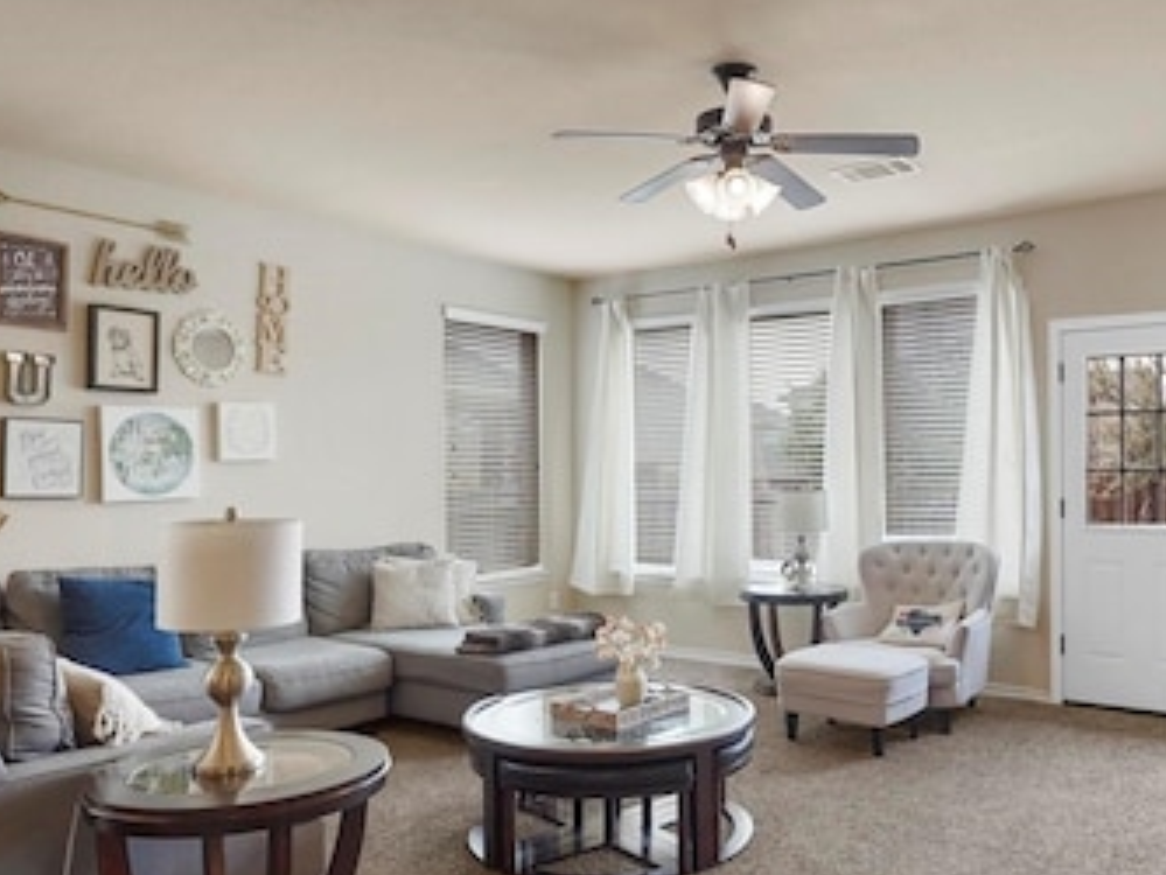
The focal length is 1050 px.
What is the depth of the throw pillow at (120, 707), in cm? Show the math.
Edges: (59, 658), (159, 734)
Actual size ≈ 33.6 cm
Size in the image = √((159 - 59)² + (734 - 658)²) = 126 px
Depth = focal length × actual size / size in the image = 1050 × 33.6 / 126 = 280.0 cm
